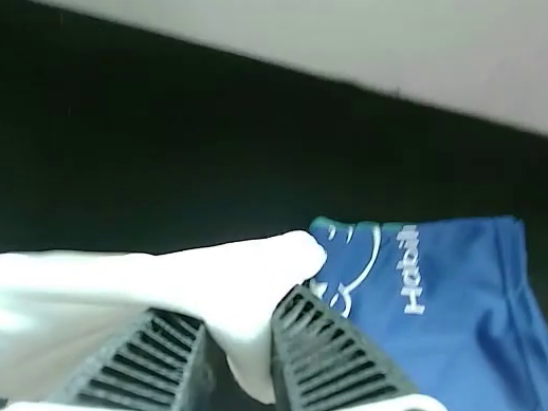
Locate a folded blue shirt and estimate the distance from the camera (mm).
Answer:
(448, 300), 374 mm

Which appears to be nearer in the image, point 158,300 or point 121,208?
point 158,300

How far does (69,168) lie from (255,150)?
0.162 m

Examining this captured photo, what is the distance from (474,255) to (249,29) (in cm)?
27.7

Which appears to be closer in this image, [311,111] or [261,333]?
[261,333]

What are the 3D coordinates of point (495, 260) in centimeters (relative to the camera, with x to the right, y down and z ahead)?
(17.9, 4.4, 38.5)

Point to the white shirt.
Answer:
(131,279)

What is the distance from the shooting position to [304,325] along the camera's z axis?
104 mm

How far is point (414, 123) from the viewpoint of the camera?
497mm

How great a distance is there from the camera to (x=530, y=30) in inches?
15.23

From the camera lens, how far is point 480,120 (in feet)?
1.691

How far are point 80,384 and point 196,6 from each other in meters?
0.393

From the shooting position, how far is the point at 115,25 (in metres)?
0.487

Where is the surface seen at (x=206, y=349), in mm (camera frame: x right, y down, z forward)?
(-15, 32, 107)

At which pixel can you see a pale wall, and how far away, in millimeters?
(352, 20), 406 millimeters

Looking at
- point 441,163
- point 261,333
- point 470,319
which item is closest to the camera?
point 261,333

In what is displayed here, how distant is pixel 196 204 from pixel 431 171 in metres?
0.233

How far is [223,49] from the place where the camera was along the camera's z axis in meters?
0.497

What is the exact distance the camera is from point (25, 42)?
458 mm

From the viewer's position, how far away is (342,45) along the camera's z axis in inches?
17.02
